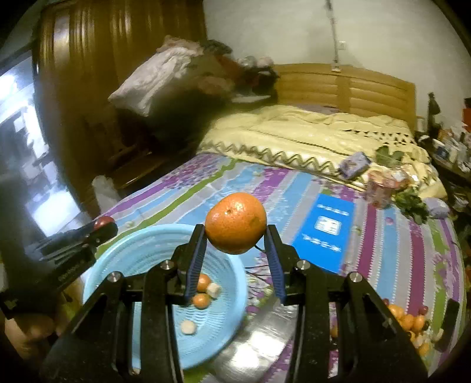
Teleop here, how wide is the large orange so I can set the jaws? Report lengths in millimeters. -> The large orange: about 41 mm.
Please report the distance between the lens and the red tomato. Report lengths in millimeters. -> I'd estimate 177 mm.
